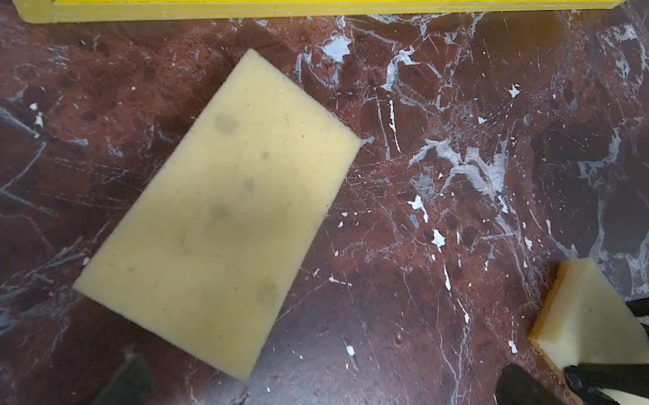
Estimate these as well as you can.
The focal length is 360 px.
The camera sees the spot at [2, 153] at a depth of 136 millimetres.
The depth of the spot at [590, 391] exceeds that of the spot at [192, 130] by 80 millimetres.
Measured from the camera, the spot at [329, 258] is 190 millimetres away.
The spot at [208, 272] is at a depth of 143 millimetres.
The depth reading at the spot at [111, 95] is 156 millimetres.
